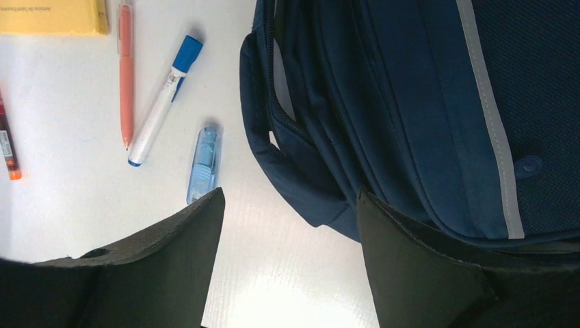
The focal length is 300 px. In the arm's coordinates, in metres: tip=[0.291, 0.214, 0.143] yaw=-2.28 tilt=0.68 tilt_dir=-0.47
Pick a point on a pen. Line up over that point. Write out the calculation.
Pen: pixel (190, 49)
Going straight down, the gripper lands at: (307, 165)
Error right in the image: about -0.117 m
Error up in the image: about 0.090 m
Image right, in the arm's axes = (cos(yaw), sin(yaw)) = (cos(-2.28), sin(-2.28)) = (-0.651, -0.759)
Image up, in the arm's axes = (-sin(yaw), cos(yaw)) = (0.759, -0.651)
Move = error right * image right + error up * image up = -0.117 * (-0.651, -0.759) + 0.090 * (0.759, -0.651) = (0.144, 0.030) m
New position = tip + move = (0.291, 0.214) + (0.144, 0.030) = (0.435, 0.244) m
Distance to move = sqrt(0.144^2 + 0.030^2) = 0.147 m
Lined up already (within 0.02 m)? 0.147 >= 0.02, so no
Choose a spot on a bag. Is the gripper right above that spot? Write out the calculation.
Bag: pixel (427, 112)
Going straight down, the gripper lands at: (307, 165)
Error right in the image: about 0.076 m
Error up in the image: about 0.040 m
Image right, in the arm's axes = (cos(yaw), sin(yaw)) = (cos(-2.28), sin(-2.28)) = (-0.651, -0.759)
Image up, in the arm's axes = (-sin(yaw), cos(yaw)) = (0.759, -0.651)
Move = error right * image right + error up * image up = 0.076 * (-0.651, -0.759) + 0.040 * (0.759, -0.651) = (-0.019, -0.084) m
New position = tip + move = (0.291, 0.214) + (-0.019, -0.084) = (0.272, 0.130) m
Distance to move = sqrt((-0.019)^2 + (-0.084)^2) = 0.086 m
Lined up (within 0.02 m)? 0.086 >= 0.02, so no
